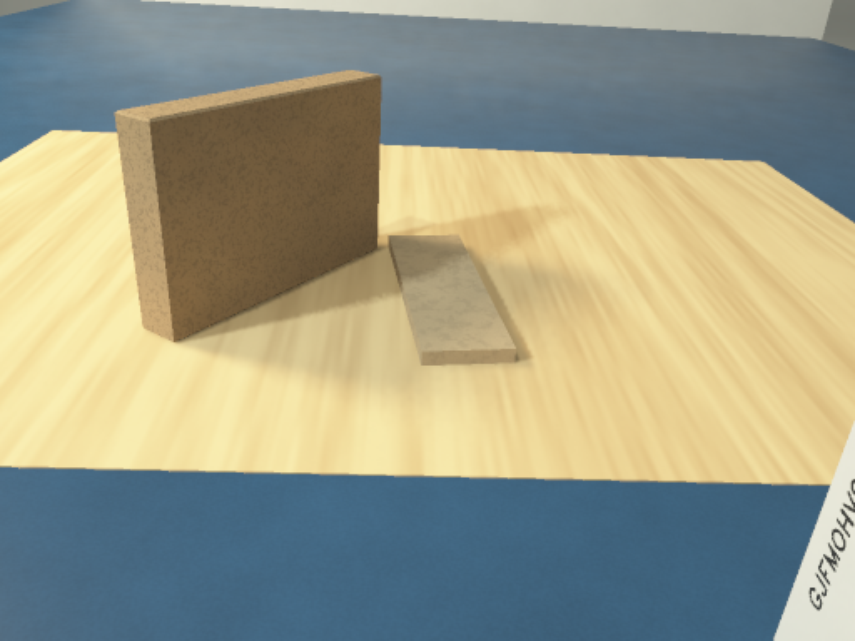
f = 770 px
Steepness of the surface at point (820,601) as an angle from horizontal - 90 deg
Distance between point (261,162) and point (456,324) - 0.079 m
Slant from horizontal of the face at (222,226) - 90 deg
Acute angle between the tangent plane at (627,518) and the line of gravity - 90 deg
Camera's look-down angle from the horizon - 27 deg
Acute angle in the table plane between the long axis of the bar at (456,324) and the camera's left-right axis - 81 deg
